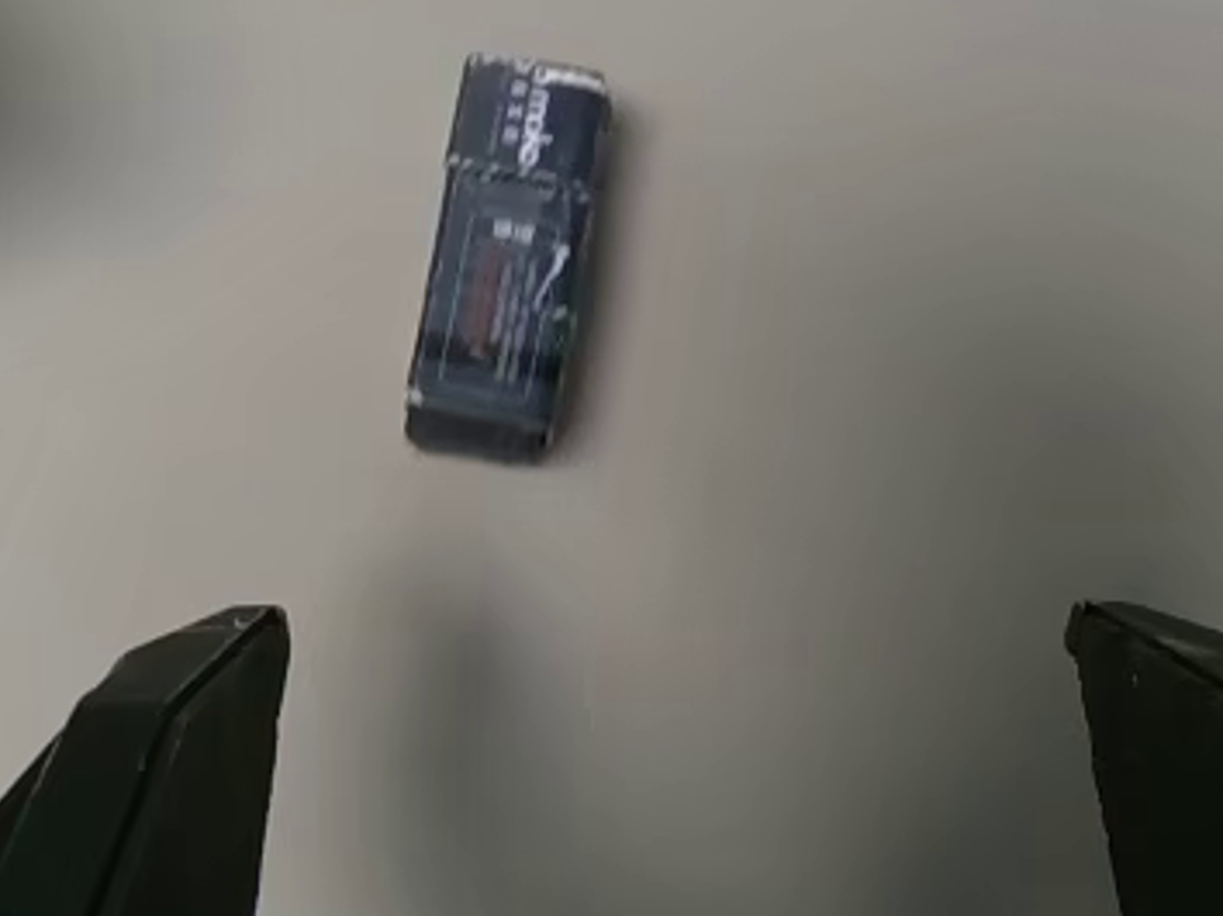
What's the end-to-end length of the small cylinder?
about 4.3 cm
i need the depth for the small cylinder
about 14.8 cm
What's the small cylinder's width?
about 1.7 cm
